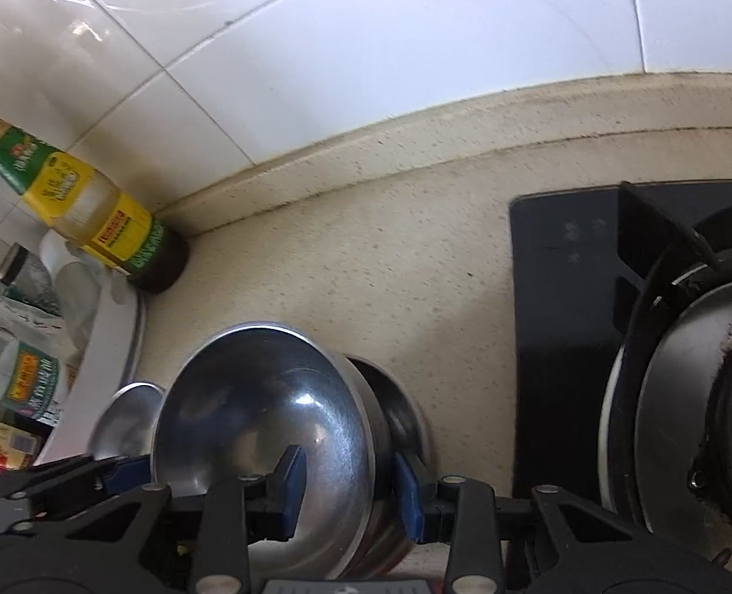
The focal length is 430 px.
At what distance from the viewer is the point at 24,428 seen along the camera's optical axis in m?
0.31

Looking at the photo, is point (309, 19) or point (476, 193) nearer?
point (309, 19)

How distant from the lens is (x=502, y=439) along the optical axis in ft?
0.67

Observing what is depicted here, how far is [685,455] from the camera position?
14.9 cm

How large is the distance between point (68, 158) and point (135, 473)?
294 mm

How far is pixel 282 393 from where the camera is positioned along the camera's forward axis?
17.8 centimetres

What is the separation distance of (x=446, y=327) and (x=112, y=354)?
298 millimetres

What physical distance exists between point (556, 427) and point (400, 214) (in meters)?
0.19

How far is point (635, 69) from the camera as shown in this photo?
234 millimetres

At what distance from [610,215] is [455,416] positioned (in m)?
0.15

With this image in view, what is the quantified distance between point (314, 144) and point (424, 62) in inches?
4.66

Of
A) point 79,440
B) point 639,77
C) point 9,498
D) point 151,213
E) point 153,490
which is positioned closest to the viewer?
point 153,490

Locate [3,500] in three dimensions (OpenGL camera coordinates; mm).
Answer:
(-163, -85, -129)

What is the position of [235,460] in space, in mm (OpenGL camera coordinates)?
(-55, -68, -169)

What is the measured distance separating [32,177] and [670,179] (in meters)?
0.48

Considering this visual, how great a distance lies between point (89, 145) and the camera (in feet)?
1.15

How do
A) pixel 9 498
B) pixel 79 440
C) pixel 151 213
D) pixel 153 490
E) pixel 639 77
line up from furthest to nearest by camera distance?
pixel 151 213 → pixel 79 440 → pixel 639 77 → pixel 9 498 → pixel 153 490

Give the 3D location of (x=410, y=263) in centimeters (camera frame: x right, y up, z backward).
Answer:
(3.0, 2.3, -29.2)

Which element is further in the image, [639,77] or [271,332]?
[639,77]

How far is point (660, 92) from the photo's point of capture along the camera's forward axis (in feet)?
0.75

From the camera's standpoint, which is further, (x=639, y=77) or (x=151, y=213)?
(x=151, y=213)

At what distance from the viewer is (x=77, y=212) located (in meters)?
0.32

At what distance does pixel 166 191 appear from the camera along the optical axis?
40.8cm
